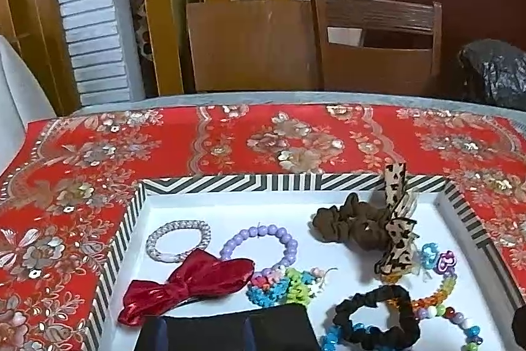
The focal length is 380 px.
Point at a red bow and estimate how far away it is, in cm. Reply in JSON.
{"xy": [201, 276], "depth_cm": 29.3}
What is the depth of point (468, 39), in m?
0.844
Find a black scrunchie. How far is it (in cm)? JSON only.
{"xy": [402, 337], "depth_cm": 23.1}
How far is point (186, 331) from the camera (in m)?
0.241
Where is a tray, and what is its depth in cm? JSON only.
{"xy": [232, 204], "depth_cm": 38.7}
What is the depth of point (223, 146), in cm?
49.8
